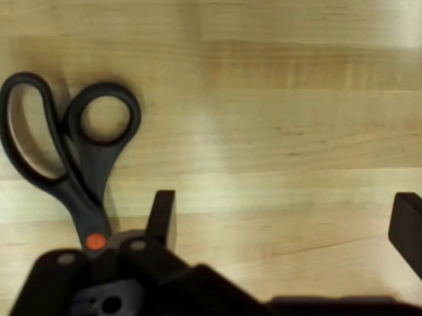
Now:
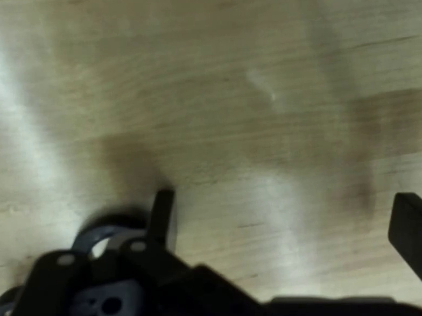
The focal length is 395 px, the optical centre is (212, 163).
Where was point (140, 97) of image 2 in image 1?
[53, 9]
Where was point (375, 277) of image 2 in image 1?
[221, 182]
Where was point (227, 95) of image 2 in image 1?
[117, 20]
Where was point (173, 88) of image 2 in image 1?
[77, 8]
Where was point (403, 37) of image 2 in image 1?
[242, 2]
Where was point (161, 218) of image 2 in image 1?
on the gripper
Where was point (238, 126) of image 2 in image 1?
[124, 45]
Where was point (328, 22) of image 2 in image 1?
out of view
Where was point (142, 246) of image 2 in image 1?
on the gripper
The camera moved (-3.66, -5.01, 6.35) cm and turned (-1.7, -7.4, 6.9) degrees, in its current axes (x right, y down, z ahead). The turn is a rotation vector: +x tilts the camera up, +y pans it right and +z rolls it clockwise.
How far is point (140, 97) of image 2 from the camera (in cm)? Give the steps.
Match in image 1: (53, 9)
Lens distortion: small
Corrected for the turn = (53, 9) rotated by (1.7, 7.4, -6.9) degrees = (91, 19)
Shift in y = 19 - 97 = -78 px
Pixels from centre = 19 - 163 = -144 px
Depth = (focal length * move down - pixels from centre * move ahead) / shift = (395 * (-5.01) - (-144) * 6.35) / (-78) = (-1978.95 - (-914.4)) / (-78) = -1064.55 / (-78) = 13.6 cm
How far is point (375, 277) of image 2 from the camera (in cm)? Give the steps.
Match in image 1: (221, 182)
Lens distortion: small
Corrected for the turn = (221, 182) rotated by (1.7, 7.4, -6.9) degrees = (274, 166)
Shift in y = 166 - 277 = -111 px
Pixels from centre = 166 - 163 = 3 px
Depth = (focal length * move down - pixels from centre * move ahead) / shift = (395 * (-5.01) - 3 * 6.35) / (-111) = (-1978.95 - 19.05) / (-111) = -1998 / (-111) = 18.0 cm
